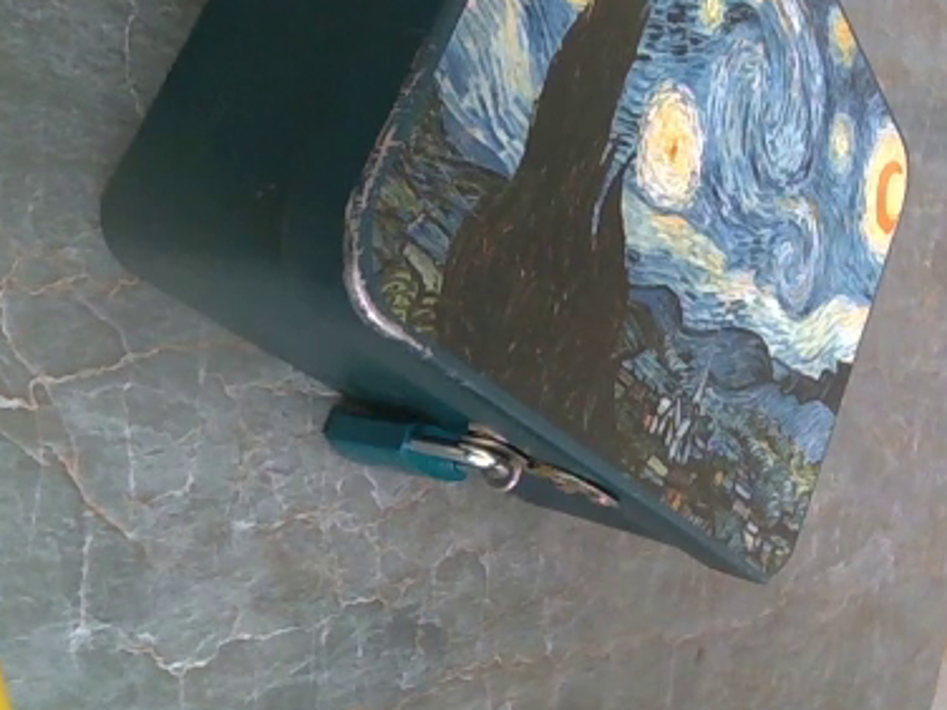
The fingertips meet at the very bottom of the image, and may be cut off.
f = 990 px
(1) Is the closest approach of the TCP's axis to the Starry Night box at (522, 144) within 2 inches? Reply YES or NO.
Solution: YES
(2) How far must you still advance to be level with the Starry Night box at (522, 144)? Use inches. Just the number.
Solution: 3.3
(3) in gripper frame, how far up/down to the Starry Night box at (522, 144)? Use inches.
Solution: up by 1.2
